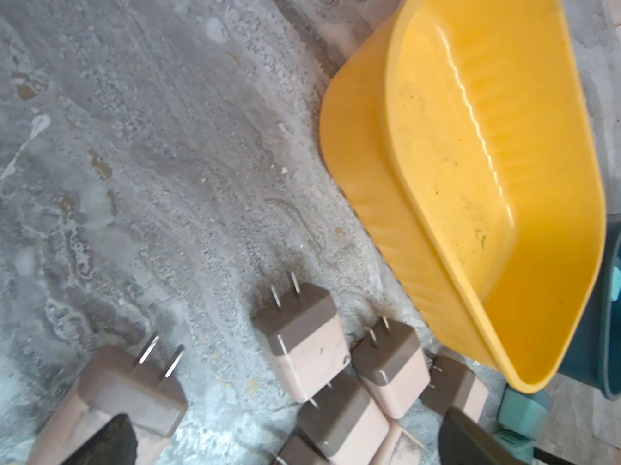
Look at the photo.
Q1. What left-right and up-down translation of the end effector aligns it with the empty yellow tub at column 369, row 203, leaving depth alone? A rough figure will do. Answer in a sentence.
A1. Shift 4 centimetres to the right and 3 centimetres up.

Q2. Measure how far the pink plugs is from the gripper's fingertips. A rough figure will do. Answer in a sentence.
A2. That's about 6 centimetres.

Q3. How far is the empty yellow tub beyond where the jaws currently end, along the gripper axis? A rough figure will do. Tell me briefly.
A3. 10 centimetres.

